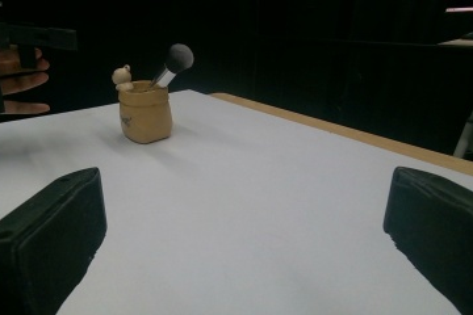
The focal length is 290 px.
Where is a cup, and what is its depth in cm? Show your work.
Pixel: (145, 112)
Edges: (120, 115), (169, 108)
Apparent size = sqrt((169 - 120)^2 + (115 - 108)^2) = 49 px
True size ≈ 7.3 cm
Depth = focal length * true size / apparent size = 290 * 7.3 / 49 = 43.2 cm
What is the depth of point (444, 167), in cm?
35.2
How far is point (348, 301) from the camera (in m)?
0.187
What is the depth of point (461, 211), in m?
0.061
